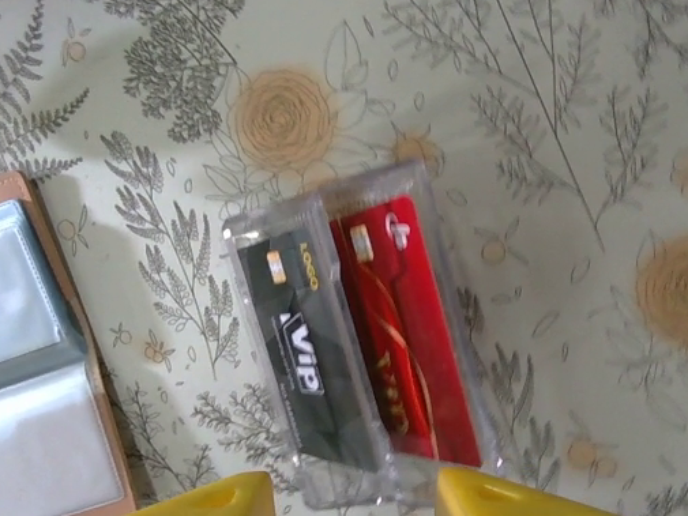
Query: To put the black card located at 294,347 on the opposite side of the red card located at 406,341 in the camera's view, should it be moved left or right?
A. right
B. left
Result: A
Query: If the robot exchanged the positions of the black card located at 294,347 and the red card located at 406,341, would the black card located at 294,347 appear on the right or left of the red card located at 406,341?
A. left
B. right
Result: B
